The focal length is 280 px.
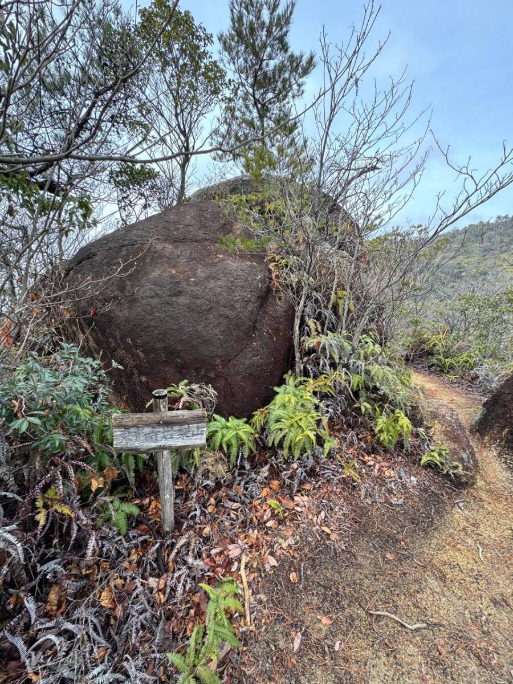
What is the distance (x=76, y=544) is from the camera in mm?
2201

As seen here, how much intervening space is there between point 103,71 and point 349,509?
179 inches

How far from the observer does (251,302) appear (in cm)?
366

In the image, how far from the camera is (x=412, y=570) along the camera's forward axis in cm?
229

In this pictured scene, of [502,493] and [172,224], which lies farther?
[172,224]

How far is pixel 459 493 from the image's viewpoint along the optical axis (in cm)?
302

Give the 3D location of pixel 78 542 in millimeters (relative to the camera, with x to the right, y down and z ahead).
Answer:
(-1384, 1562, 2195)

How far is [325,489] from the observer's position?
288cm

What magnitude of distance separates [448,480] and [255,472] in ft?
7.06

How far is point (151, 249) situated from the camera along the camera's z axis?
13.6 ft

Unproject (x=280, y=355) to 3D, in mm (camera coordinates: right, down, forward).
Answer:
(320, 177, 3721)

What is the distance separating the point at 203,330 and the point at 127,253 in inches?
71.5

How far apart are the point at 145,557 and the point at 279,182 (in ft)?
13.5

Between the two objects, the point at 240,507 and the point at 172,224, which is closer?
the point at 240,507

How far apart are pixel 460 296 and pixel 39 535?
9.41 meters

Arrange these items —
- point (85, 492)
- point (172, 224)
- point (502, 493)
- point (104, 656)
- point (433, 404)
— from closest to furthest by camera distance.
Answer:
point (104, 656) < point (85, 492) < point (502, 493) < point (433, 404) < point (172, 224)

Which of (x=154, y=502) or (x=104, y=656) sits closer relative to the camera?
(x=104, y=656)

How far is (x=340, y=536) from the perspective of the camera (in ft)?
8.27

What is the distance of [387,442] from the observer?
332cm

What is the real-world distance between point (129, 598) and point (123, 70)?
17.3ft

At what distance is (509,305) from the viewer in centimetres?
656

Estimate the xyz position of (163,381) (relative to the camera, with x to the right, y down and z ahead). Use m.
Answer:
(-1.10, 0.47, 3.32)

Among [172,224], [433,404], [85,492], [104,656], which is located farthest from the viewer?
[172,224]
